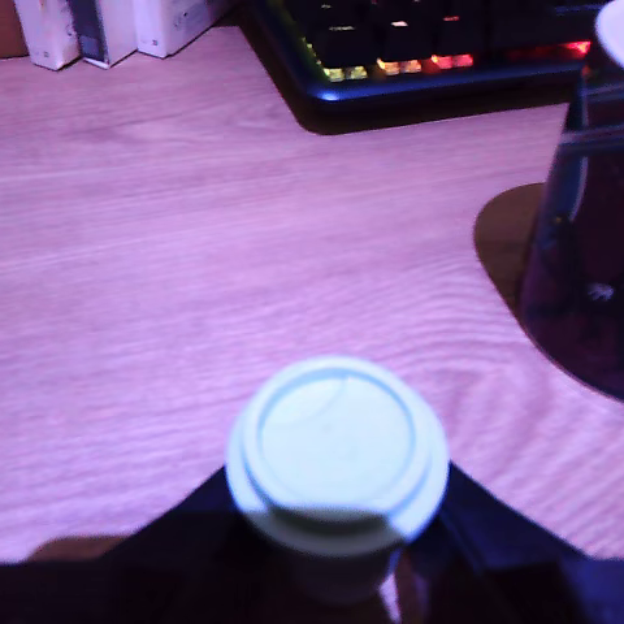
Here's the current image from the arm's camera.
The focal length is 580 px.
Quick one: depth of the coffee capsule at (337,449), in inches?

3.6 in

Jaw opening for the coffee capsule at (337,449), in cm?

3.3 cm

